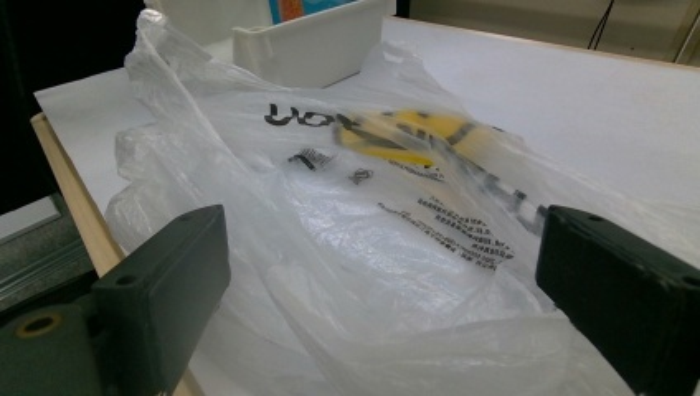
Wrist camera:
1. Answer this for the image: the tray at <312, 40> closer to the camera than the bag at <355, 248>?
no
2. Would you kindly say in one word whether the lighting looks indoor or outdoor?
Indoor
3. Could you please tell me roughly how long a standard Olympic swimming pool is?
A standard Olympic swimming pool is 50 metres long.
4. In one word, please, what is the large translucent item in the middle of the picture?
Bag
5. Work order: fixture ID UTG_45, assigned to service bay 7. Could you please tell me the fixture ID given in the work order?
UTG_45
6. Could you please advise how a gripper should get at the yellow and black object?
Move the plastic covering aside first
